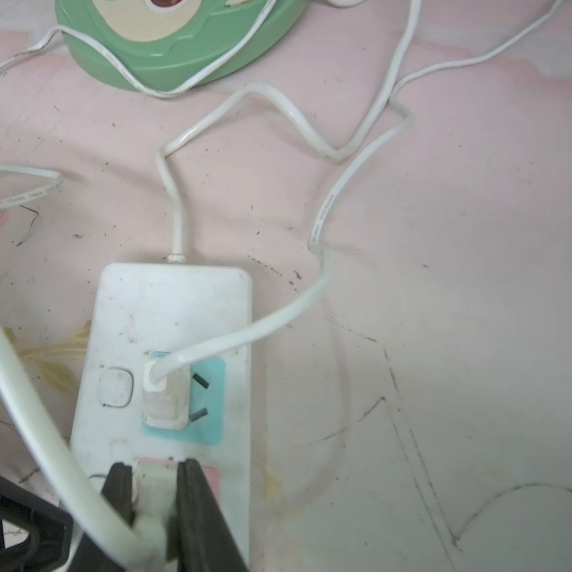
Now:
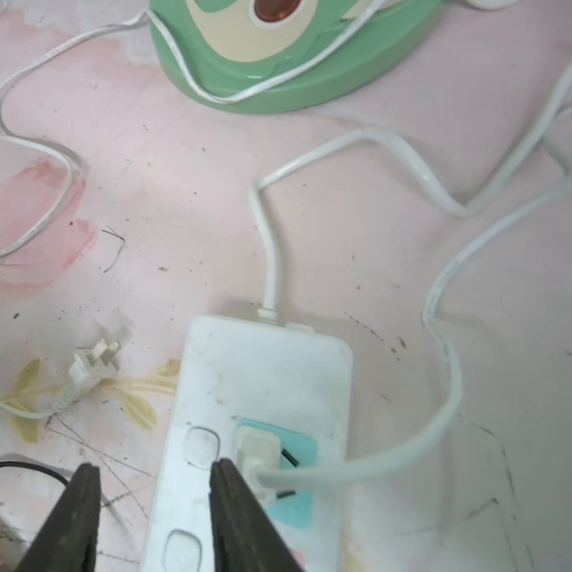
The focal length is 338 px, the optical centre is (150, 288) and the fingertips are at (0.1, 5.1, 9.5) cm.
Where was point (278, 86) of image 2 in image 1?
[179, 61]
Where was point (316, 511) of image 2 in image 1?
[226, 424]
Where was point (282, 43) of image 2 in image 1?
[177, 25]
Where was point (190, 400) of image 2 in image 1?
[102, 344]
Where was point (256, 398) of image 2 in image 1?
[166, 331]
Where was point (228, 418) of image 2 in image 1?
[141, 355]
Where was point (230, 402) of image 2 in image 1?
[142, 339]
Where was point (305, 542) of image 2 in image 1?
[219, 457]
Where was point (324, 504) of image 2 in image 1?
[232, 414]
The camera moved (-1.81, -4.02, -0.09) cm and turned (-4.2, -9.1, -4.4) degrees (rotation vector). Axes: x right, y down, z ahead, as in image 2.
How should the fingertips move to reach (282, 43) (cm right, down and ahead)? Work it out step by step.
Same point in image 1: (177, 25)
Lens distortion: small
Corrected for the turn = (177, 25) rotated by (4.2, 9.1, 4.4) degrees = (259, -21)
Disparity in y = -21 - 43 = -64 px
Pixels from centre = -21 - 288 = -309 px
Depth = (focal length × move down - pixels from centre × move ahead) / disparity = (338 × (-4.02) - (-309) × (-0.09)) / (-64) = (-1358.76 - 27.81) / (-64) = -1386.57 / (-64) = 21.7 cm
Right of the camera ≈ 8.6 cm
Down from the camera ≈ -14.7 cm
Offset = (right, down, depth) - fingertips = (8.6, -14.7, 21.7) - (0.1, 5.1, 9.5) = (8.5, -19.8, 12.2) cm
Between the fingers? no
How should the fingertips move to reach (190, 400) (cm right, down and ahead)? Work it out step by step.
Same point in image 1: (102, 344)
Lens distortion: small
Corrected for the turn = (102, 344) rotated by (4.2, 9.1, 4.4) degrees = (153, 317)
Disparity in y = 317 - 400 = -83 px
Pixels from centre = 317 - 288 = 29 px
Depth = (focal length × move down - pixels from centre × move ahead) / disparity = (338 × (-4.02) - 29 × (-0.09)) / (-83) = (-1358.76 - (-2.61)) / (-83) = -1356.15 / (-83) = 16.3 cm
Right of the camera ≈ 2.0 cm
Down from the camera ≈ 5.0 cm
Offset = (right, down, depth) - fingertips = (2.0, 5.0, 16.3) - (0.1, 5.1, 9.5) = (1.9, -0.1, 6.8) cm
Between the fingers? no
